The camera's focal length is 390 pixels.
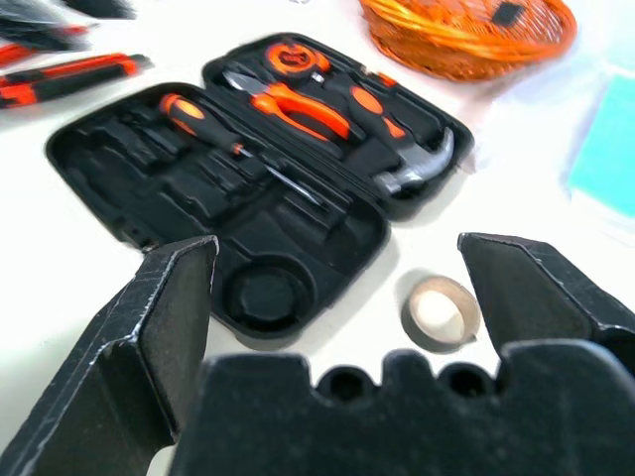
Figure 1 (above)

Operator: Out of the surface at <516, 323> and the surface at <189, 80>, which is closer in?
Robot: surface at <516, 323>
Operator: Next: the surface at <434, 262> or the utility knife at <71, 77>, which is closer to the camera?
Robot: surface at <434, 262>
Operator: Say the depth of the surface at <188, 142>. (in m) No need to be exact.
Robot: 0.32
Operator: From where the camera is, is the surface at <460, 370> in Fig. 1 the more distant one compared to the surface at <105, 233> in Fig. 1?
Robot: No
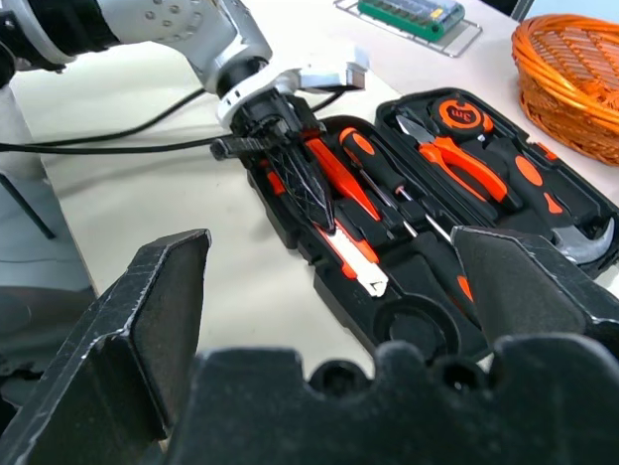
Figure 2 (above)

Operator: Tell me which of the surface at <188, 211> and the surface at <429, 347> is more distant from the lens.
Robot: surface at <188, 211>
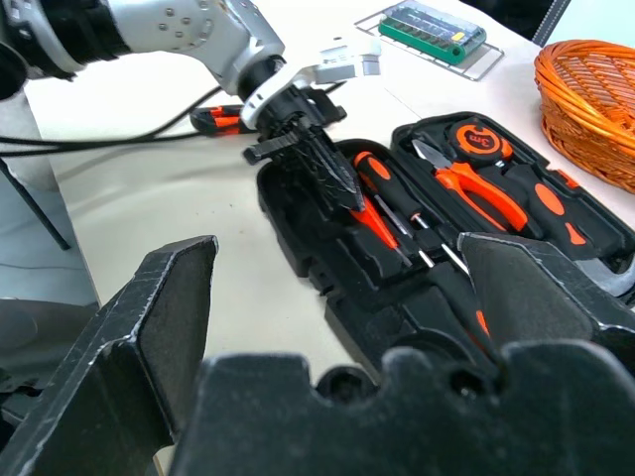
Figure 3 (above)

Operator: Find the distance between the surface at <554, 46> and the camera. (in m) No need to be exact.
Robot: 0.49
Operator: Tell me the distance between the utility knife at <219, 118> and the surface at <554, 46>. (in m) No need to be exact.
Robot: 0.43
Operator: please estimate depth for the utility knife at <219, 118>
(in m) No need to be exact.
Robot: 0.37
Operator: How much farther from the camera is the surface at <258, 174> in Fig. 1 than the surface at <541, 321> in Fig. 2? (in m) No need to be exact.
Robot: 0.22
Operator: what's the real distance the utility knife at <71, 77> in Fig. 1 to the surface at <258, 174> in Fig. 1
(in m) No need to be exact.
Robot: 0.20
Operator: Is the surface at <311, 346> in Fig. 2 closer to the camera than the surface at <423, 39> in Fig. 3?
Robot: Yes
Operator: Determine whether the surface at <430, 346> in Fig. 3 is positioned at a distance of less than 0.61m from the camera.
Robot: Yes
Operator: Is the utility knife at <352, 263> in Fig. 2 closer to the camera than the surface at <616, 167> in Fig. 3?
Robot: Yes
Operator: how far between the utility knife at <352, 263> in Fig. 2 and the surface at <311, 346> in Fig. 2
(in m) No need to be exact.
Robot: 0.06
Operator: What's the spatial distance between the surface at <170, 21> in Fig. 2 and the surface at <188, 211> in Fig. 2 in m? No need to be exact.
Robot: 0.13
